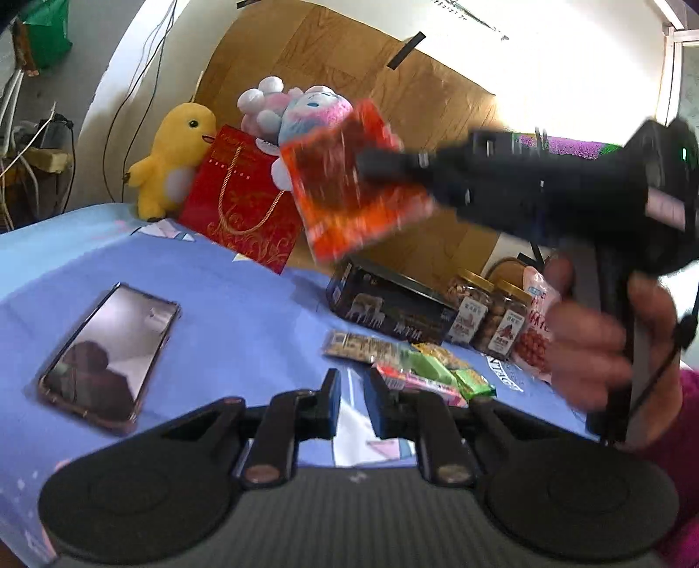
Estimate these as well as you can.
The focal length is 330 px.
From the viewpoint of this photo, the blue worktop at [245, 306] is 0.38 metres away.
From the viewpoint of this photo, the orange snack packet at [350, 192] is 0.18 metres away.
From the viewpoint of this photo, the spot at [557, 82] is 0.59 metres away.
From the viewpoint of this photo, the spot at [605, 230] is 0.11 metres away.
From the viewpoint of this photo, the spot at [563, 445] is 0.06 metres away.
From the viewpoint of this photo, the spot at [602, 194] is 0.10 metres away.
